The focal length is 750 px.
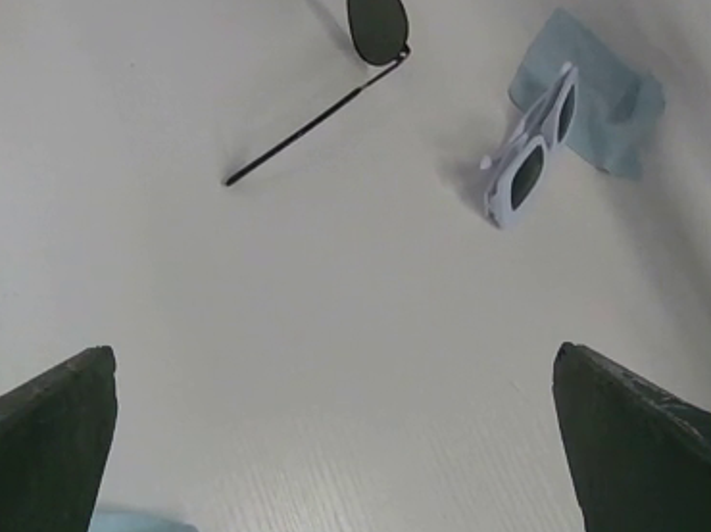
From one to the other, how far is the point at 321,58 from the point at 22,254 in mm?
229

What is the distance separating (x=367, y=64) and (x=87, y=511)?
0.411m

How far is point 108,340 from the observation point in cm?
35.1

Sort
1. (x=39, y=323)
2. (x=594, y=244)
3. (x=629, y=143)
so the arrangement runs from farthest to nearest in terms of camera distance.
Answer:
(x=629, y=143) → (x=594, y=244) → (x=39, y=323)

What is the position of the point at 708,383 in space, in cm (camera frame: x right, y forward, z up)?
(24.8, 52.9, -8.3)

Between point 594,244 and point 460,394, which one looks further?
point 594,244

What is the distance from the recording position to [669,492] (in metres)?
0.098

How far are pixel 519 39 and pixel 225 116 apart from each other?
26.6 centimetres

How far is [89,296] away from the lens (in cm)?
35.5

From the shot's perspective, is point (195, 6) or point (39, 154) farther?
point (195, 6)

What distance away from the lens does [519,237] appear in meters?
0.500

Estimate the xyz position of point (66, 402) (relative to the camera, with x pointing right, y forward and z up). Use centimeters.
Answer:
(-4.7, 12.0, -2.2)

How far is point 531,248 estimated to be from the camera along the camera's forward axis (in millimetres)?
502

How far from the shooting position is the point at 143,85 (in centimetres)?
41.4

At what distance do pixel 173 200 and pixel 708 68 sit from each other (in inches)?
20.98

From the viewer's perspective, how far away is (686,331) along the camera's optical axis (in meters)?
0.541

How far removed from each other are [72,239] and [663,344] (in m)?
0.394

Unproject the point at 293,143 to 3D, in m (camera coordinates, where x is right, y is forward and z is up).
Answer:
(-0.037, 0.445, 0.073)

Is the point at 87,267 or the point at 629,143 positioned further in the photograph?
the point at 629,143

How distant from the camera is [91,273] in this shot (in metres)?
0.360

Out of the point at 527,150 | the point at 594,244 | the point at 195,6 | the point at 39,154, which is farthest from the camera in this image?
the point at 594,244

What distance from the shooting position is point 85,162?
38.0 centimetres

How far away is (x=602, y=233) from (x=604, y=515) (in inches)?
17.49
